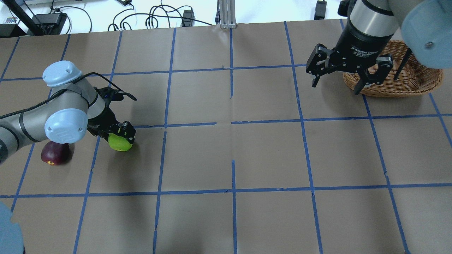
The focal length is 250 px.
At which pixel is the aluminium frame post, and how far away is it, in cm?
(227, 7), 97.1 cm
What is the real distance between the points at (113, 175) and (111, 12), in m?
0.896
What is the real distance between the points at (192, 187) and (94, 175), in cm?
34.0
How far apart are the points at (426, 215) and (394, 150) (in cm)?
20.7
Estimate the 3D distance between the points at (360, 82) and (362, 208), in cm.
42.4
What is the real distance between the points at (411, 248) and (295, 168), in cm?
38.0
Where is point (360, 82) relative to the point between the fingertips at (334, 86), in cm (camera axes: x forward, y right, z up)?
-3.0, 4.1, 0.4
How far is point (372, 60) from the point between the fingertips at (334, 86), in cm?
12.7
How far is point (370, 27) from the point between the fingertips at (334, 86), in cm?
19.2
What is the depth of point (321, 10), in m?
1.154
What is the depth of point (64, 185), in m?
0.826
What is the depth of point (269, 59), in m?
0.989
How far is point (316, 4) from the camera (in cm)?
119.6
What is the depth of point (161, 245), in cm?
73.0
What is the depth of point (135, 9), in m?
1.260
